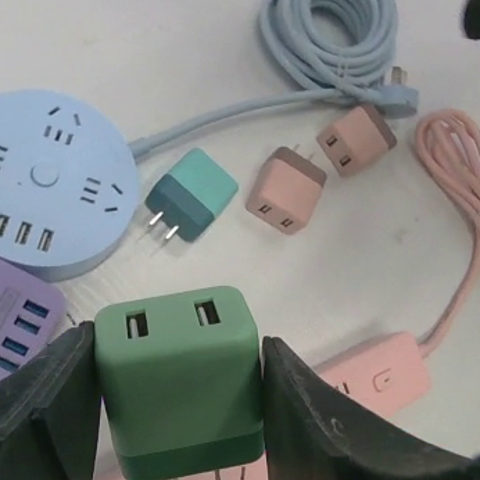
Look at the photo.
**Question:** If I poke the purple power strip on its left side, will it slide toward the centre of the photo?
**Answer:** Yes.

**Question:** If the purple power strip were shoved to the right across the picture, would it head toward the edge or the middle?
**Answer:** The middle.

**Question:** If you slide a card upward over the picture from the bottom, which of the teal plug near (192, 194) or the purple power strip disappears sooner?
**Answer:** The purple power strip.

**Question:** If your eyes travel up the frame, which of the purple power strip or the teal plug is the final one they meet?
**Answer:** The teal plug.

